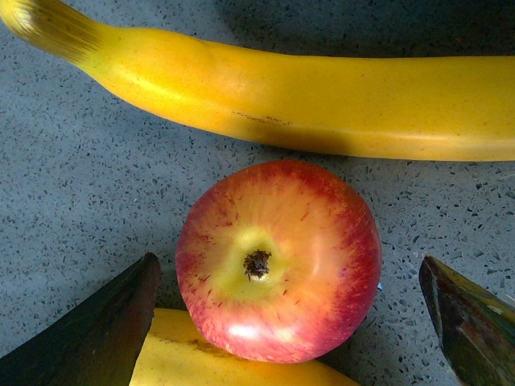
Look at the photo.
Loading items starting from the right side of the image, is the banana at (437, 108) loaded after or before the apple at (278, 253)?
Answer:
Before.
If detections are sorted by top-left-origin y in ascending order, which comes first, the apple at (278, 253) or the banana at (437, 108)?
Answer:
The banana.
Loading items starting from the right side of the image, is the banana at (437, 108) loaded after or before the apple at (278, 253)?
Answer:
Before.
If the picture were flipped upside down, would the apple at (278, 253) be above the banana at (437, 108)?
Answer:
Yes.
